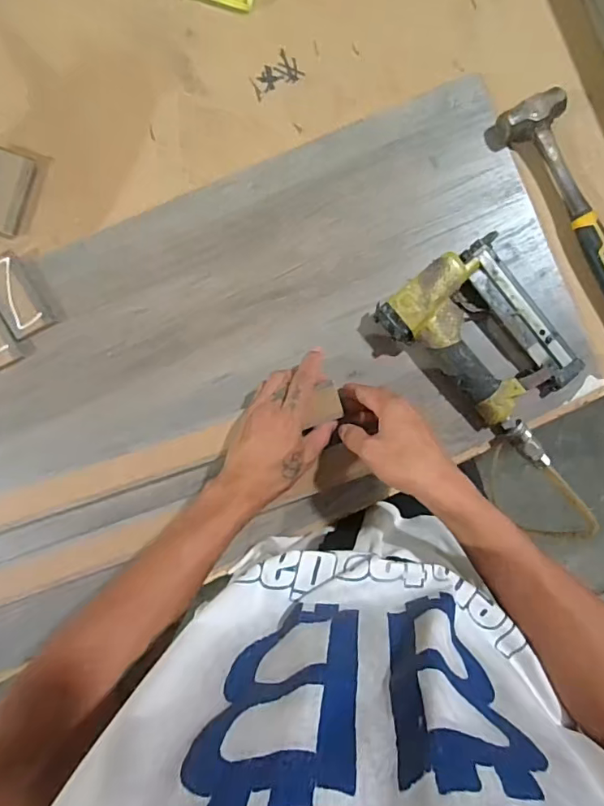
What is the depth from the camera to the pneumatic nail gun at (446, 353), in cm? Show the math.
Edge pixels: (405, 284), (548, 466)
Physical size across the line of sight ≈ 24.4 cm
Apparent size = √((548 − 405)² + (466 − 284)²) = 231 px
Focal length ≈ 490 px
Distance from the camera = focal length × physical size ÷ apparent size = 490 × 24.4 ÷ 231 = 51.8 cm
